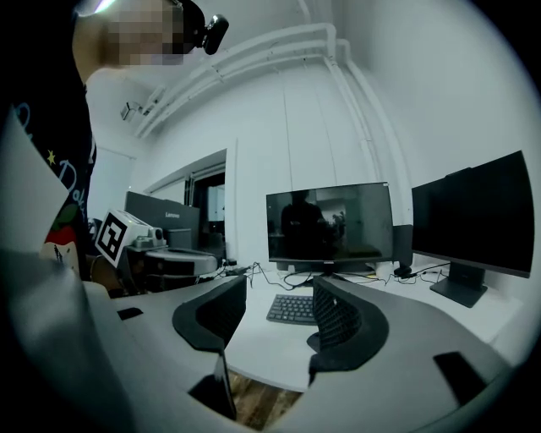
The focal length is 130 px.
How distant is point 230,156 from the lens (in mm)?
1048

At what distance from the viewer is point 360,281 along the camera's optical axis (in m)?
0.506

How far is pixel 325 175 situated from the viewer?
2.653 feet

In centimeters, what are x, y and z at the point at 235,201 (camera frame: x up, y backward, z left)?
(11.3, -101.2, 32.3)

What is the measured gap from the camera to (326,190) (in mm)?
576

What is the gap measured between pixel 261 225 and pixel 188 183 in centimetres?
131.6

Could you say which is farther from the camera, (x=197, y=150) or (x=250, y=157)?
(x=197, y=150)

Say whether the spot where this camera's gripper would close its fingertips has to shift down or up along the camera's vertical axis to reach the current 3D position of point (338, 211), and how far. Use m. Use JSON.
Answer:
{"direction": "up", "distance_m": 0.070}

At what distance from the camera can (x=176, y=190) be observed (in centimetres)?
155.5

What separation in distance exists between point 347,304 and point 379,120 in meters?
1.205

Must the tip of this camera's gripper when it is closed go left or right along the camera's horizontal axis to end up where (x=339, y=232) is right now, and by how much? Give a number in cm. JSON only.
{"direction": "right", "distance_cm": 30.1}

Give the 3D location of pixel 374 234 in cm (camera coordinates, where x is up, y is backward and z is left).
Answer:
(-8.5, -48.5, -44.2)

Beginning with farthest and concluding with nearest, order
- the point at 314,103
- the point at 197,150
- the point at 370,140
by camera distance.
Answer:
1. the point at 197,150
2. the point at 314,103
3. the point at 370,140

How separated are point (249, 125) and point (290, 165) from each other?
59.9cm

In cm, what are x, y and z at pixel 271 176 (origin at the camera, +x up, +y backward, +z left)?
(29.4, -93.1, 2.4)

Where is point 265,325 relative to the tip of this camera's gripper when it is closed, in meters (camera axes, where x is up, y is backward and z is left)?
(-0.277, -0.208, 0.021)

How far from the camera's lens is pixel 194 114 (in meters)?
1.368

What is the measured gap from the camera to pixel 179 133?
4.748 ft

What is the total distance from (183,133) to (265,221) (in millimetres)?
1815

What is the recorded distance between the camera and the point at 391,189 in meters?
0.636

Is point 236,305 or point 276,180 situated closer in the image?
point 236,305

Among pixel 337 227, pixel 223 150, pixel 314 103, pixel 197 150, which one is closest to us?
pixel 337 227

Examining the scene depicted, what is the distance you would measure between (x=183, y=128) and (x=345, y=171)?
2175mm

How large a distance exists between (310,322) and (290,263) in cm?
33.2

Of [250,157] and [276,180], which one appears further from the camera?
[250,157]

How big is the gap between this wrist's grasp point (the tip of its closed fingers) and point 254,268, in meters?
0.798

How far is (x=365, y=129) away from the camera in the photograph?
2.141 ft
